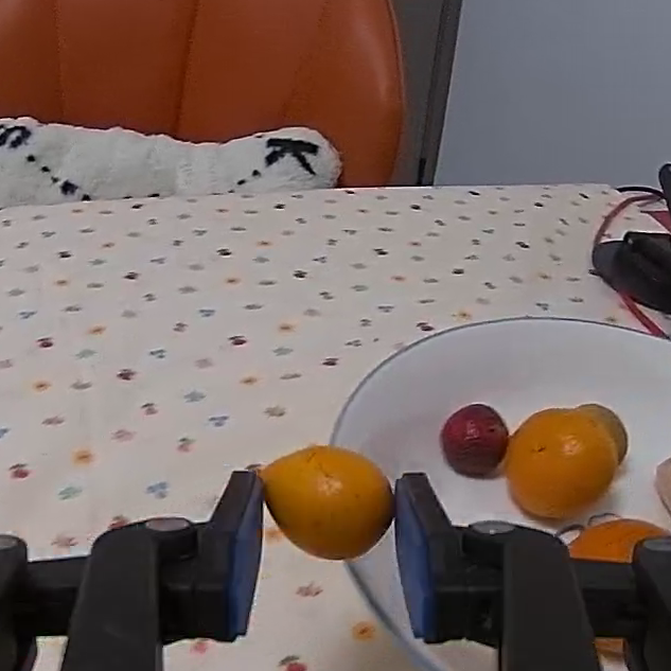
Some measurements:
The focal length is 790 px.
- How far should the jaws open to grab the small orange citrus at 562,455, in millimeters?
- 39 mm
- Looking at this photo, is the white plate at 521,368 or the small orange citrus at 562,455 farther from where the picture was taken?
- the white plate
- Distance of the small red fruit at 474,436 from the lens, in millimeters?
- 274 mm
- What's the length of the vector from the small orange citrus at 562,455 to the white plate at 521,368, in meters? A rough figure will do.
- 0.06 m
